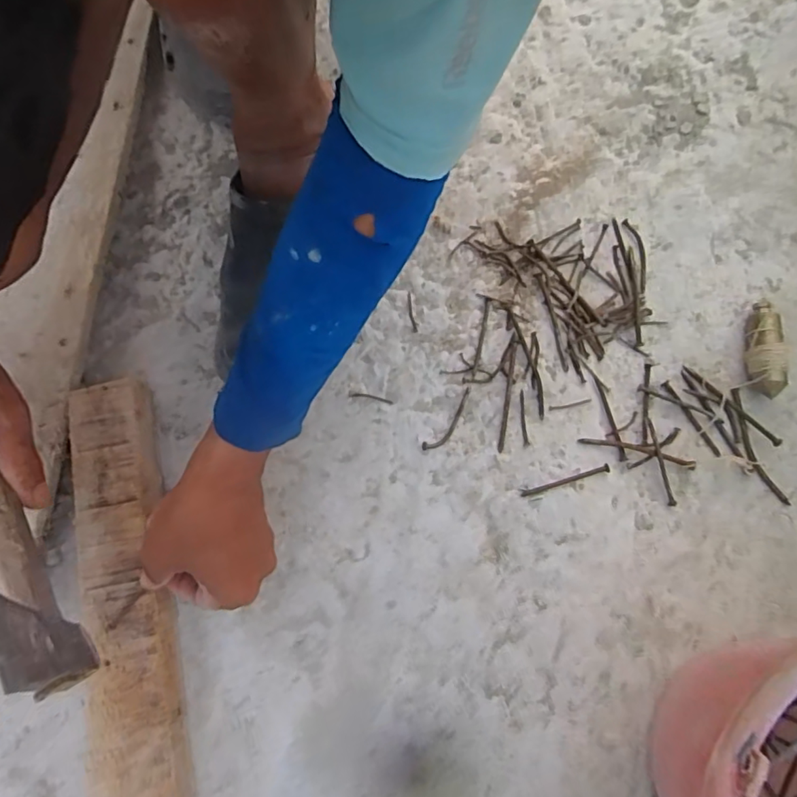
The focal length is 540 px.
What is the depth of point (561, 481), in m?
0.442
